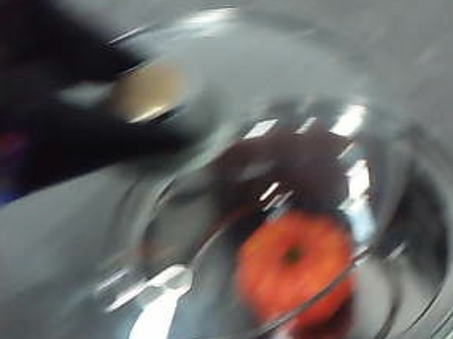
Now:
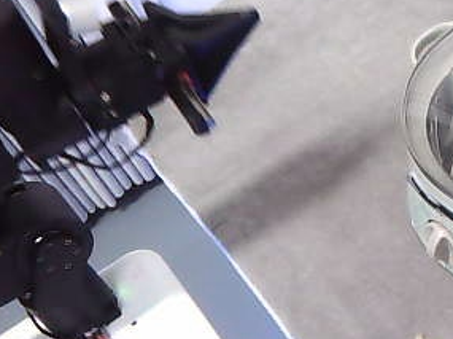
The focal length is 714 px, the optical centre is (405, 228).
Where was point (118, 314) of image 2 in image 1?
out of view
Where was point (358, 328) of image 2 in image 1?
out of view
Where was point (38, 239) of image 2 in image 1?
out of view
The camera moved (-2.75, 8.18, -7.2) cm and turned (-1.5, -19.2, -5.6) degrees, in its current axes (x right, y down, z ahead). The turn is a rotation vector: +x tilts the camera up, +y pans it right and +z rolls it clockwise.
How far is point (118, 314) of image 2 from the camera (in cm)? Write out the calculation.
Match in image 1: out of view, so can't triangulate
Depth ~ 64.7 cm
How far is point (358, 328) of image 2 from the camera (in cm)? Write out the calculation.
Match in image 1: out of view, so can't triangulate
Depth ~ 60.0 cm
